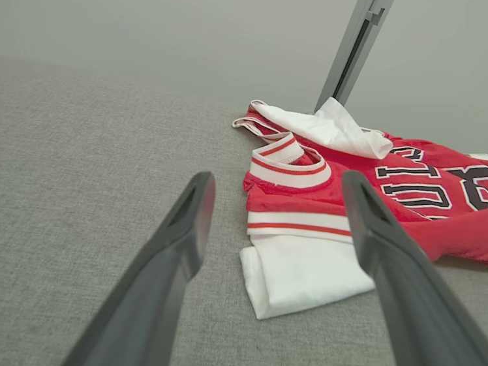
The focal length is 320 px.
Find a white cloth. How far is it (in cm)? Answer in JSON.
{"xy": [304, 274], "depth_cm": 20.6}
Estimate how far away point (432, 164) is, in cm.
33.4
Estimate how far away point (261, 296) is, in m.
0.193
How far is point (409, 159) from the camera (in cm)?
33.3
